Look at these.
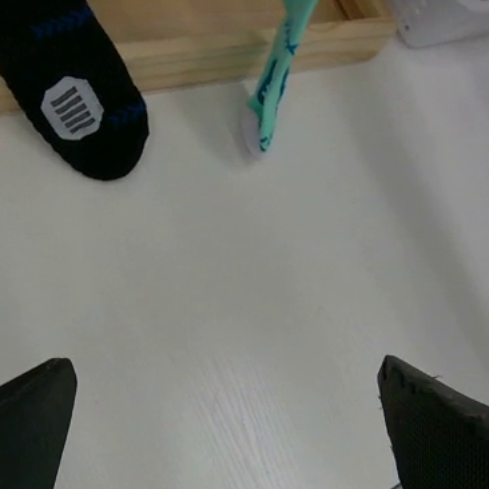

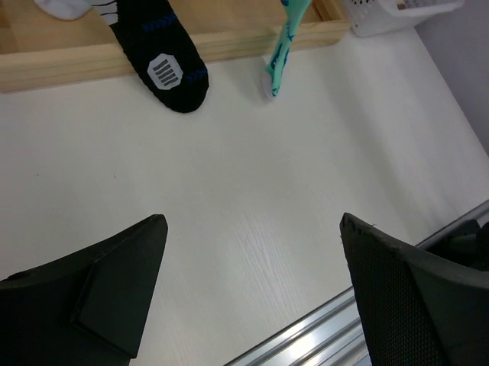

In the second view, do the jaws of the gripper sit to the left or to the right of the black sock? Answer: Right
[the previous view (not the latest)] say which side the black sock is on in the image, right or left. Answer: Left
